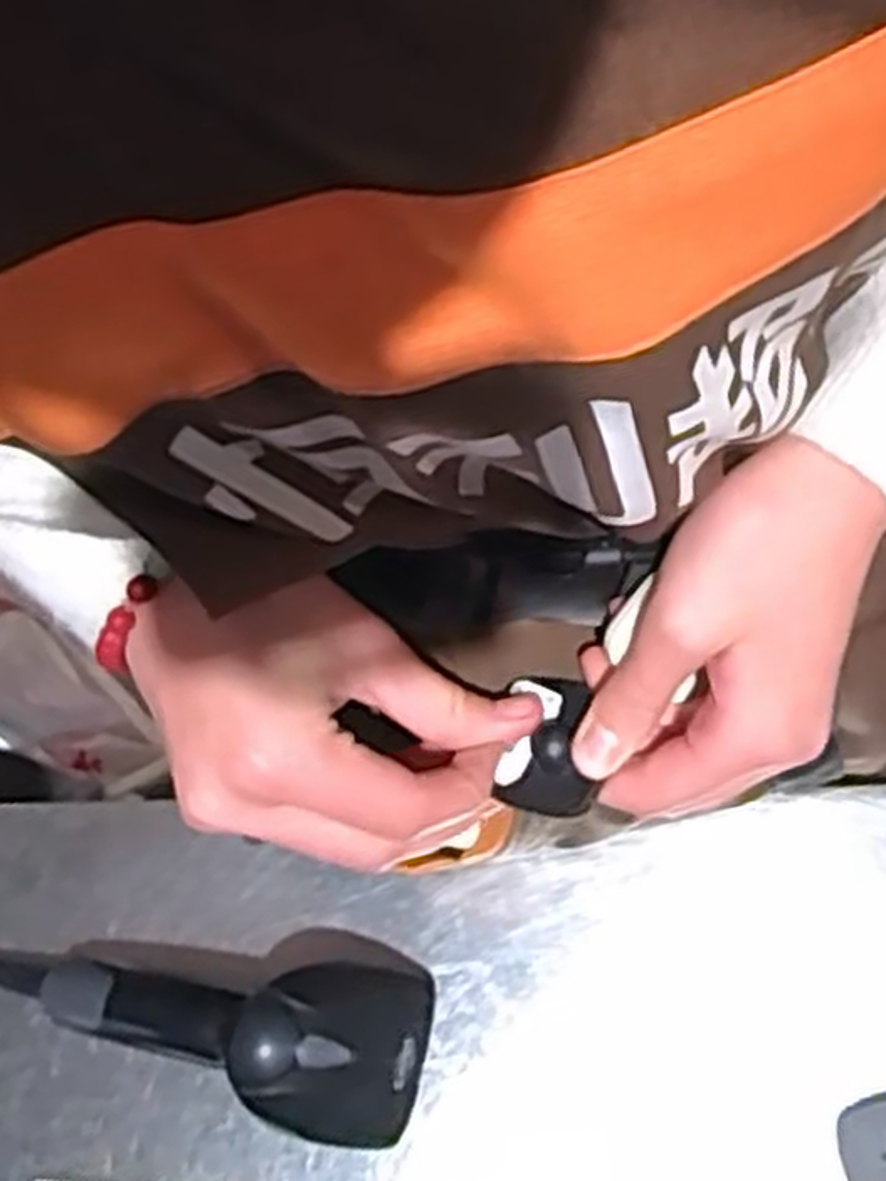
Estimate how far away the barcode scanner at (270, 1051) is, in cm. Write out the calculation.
Edges: (40, 1004), (424, 1065)
Actual size ~ 15.6 cm
Apparent size = sqrt((424 - 40)**2 + (1065 - 1004)**2) = 389 px
Focal length ~ 1240 px
Distance = focal length * actual size / apparent size = 1240 * 15.6 / 389 = 49.7 cm
